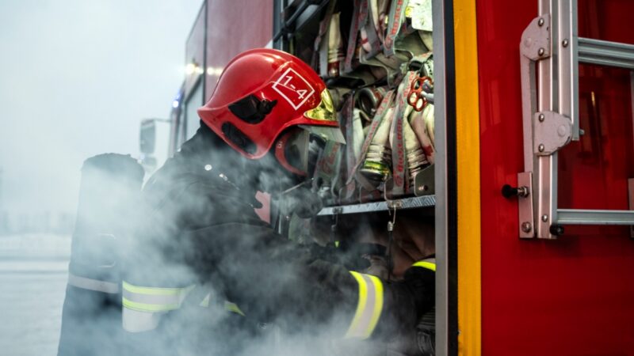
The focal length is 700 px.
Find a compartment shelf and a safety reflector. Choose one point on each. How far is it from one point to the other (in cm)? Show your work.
Compartment shelf: at (380, 206), depth ≈ 182.1 cm
Safety reflector: at (153, 297), depth ≈ 147.2 cm
Gap in the image plane ≈ 54.4 cm
Depth gap = 182.1 − 147.2 = 34.9 cm
Straight-line distance = √(gap in the image plane² + depth gap²) = √(54.4² + 34.9²) = 64.6 cm
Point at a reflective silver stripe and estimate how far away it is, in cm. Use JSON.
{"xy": [366, 306], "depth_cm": 143.0}
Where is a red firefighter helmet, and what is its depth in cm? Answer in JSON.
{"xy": [271, 107], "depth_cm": 167.6}
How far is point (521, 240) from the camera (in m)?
1.276
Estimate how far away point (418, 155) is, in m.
1.771
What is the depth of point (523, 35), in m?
1.305
